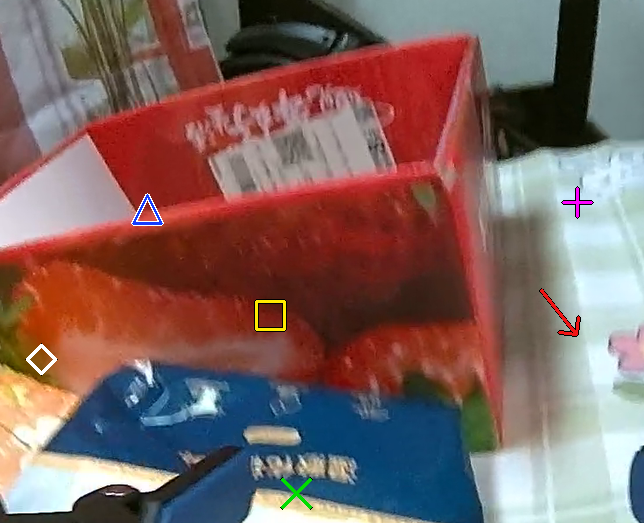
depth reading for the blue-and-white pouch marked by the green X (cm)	20
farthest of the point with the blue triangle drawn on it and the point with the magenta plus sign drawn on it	point with the blue triangle drawn on it
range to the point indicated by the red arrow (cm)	31
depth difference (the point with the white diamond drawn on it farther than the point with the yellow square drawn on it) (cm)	5
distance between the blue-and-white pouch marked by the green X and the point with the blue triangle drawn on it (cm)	36
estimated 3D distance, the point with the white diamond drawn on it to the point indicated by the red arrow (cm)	27
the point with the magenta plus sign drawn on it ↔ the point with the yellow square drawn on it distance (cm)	28
